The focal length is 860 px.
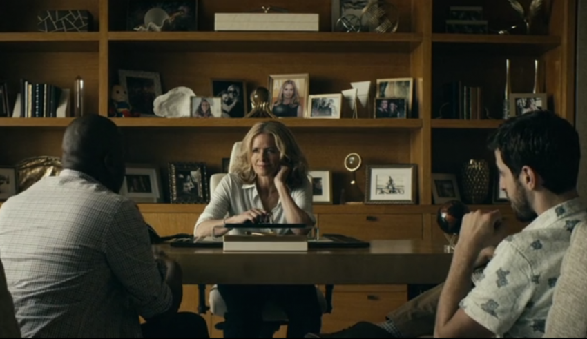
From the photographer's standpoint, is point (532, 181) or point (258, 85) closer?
point (532, 181)

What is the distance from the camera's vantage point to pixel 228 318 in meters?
3.20

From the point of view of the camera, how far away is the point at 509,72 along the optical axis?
4.99 meters

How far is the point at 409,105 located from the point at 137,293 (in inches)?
117

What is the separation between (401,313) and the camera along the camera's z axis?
2.06 m

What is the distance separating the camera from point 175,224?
15.1ft

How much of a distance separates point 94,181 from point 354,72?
9.81 ft

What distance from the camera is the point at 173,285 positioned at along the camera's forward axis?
231 centimetres

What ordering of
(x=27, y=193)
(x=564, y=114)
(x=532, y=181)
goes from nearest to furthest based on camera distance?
(x=532, y=181), (x=27, y=193), (x=564, y=114)

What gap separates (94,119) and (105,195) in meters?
0.23

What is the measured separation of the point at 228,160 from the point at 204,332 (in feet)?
8.81

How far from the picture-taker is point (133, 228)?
209 centimetres

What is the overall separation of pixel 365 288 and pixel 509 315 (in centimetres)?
285

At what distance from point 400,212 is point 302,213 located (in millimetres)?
1151

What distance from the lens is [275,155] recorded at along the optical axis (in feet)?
12.2

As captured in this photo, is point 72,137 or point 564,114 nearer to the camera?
point 72,137

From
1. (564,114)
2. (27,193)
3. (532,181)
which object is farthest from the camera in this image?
(564,114)

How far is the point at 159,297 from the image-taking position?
2156 millimetres

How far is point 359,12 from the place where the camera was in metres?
4.90

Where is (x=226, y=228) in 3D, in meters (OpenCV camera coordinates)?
(-0.25, 0.22, 3.22)

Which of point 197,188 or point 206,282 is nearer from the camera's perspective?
point 206,282

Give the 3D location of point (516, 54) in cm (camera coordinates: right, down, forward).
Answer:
(130, -68, 505)

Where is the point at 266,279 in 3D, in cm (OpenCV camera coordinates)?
(-8, 31, 246)
